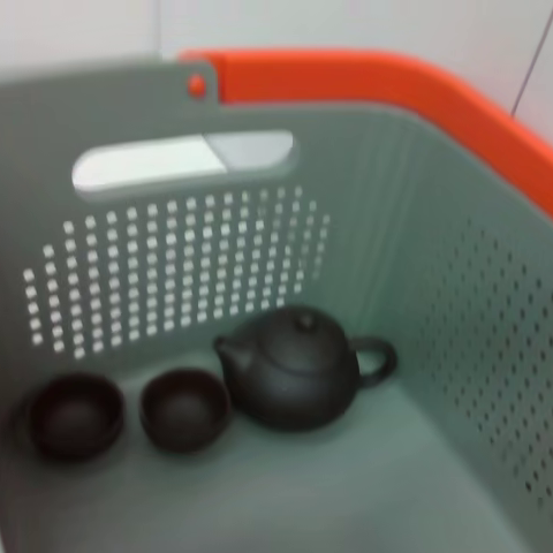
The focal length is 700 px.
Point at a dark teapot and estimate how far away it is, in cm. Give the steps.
Position in the image: (289, 362)
Edge pixels: (277, 310), (337, 417)
Span in pixels = √((337 - 277)² + (417 - 310)²) = 123 px
Real span ≈ 7.0 cm
Depth = focal length · real span / span in pixels = 700 · 7.0 / 123 = 39.8 cm
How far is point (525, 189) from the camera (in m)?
0.325
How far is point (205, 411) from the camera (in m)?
0.384
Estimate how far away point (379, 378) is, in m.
0.435
